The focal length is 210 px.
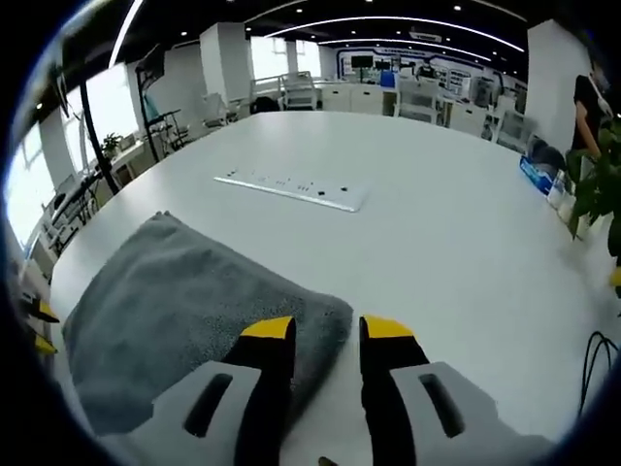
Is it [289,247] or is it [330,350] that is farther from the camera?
[289,247]

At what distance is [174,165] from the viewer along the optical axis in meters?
0.497

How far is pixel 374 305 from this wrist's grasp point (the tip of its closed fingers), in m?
0.052

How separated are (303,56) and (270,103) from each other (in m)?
4.445

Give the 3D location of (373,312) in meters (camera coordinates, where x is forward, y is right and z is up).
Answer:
(0.160, 0.044, -0.071)

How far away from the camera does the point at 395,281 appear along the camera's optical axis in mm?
181

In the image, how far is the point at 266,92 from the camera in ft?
7.892

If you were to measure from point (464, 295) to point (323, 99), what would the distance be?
2.795 meters

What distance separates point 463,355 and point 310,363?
125 millimetres

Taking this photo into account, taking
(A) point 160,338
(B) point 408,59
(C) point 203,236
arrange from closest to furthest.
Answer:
(A) point 160,338 < (C) point 203,236 < (B) point 408,59

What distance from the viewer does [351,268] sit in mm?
196

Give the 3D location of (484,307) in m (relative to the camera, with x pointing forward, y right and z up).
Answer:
(0.142, 0.159, -0.077)

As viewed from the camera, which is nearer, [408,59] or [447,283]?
[447,283]

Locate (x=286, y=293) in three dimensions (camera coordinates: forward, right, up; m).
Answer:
(0.177, -0.031, -0.059)

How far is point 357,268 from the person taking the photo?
0.196m

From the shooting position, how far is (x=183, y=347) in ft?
0.432

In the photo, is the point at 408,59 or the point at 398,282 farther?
the point at 408,59

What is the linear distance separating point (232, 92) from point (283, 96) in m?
1.948

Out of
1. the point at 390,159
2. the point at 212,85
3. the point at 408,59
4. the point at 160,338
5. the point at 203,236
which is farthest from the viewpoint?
the point at 408,59

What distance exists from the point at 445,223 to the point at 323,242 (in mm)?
159

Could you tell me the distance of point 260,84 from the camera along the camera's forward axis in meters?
2.384

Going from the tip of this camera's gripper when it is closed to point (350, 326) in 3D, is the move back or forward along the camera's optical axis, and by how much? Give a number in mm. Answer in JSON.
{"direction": "forward", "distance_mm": 23}

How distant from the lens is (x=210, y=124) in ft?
8.497

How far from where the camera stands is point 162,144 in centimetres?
153.6

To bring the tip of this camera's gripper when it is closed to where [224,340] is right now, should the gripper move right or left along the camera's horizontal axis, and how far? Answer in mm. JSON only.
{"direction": "left", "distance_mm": 93}

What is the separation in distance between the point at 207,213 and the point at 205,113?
3440 millimetres

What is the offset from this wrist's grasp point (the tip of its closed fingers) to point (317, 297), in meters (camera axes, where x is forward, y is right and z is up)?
(0.045, -0.014, -0.005)
